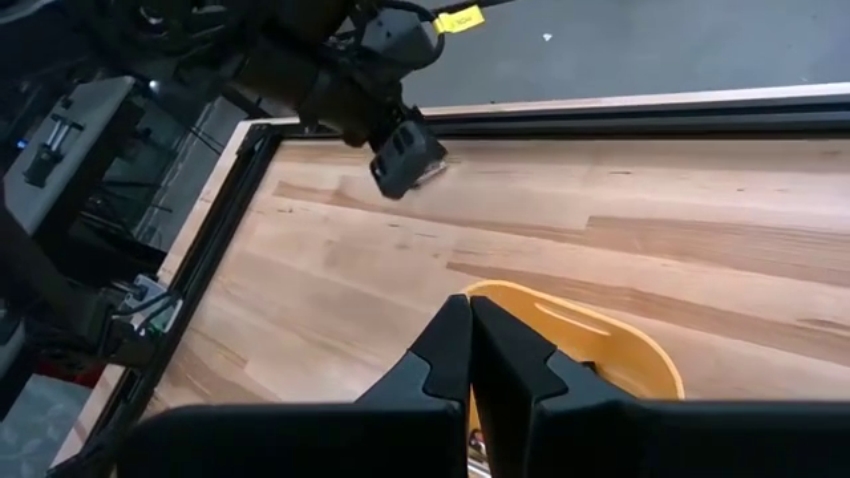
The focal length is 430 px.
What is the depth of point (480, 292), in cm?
28.3
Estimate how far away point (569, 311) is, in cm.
25.1
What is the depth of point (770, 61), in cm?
117.0
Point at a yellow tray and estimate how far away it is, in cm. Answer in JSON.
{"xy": [591, 337], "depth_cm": 26.2}
